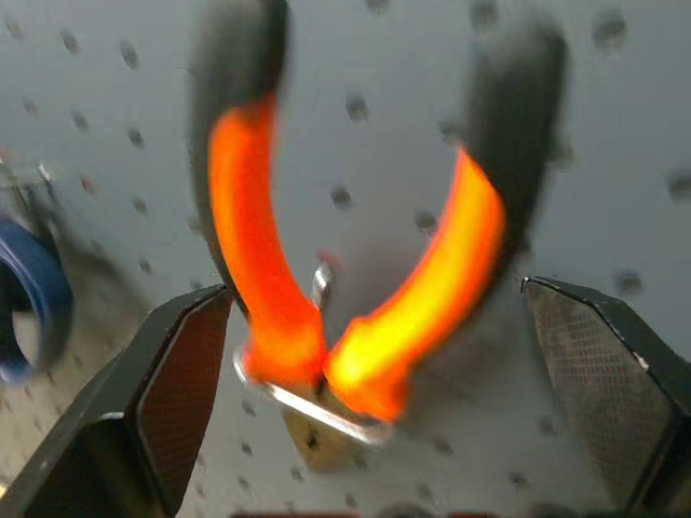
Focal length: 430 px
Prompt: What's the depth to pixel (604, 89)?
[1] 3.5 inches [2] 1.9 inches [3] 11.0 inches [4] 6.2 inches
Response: [1] 3.5 inches

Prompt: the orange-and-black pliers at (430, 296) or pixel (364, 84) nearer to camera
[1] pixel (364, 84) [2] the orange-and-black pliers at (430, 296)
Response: [2] the orange-and-black pliers at (430, 296)

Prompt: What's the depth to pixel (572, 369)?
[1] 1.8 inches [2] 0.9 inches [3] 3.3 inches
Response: [3] 3.3 inches

